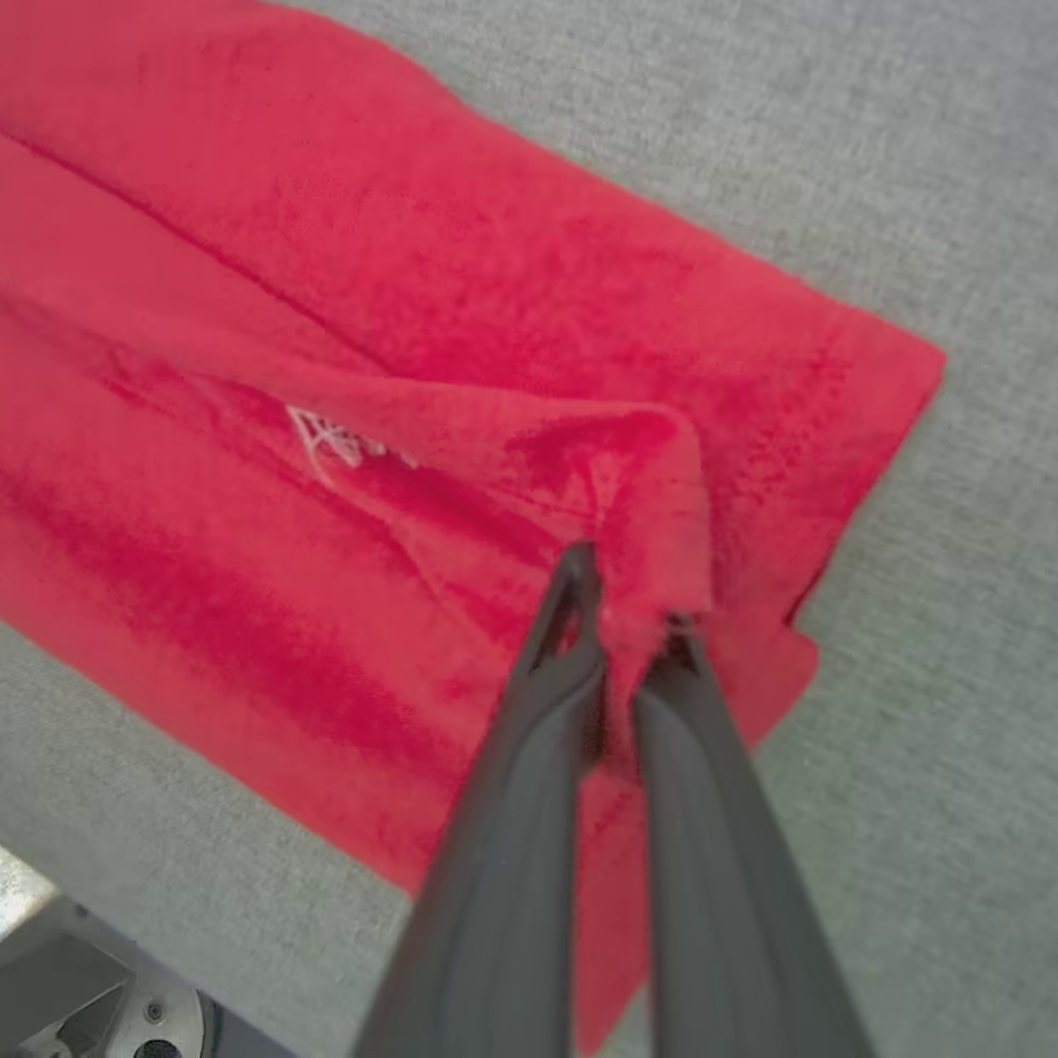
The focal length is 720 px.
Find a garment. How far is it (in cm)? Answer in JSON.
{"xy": [225, 350], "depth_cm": 12.8}
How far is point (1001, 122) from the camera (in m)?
0.123
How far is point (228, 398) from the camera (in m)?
0.133
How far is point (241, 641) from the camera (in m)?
0.134
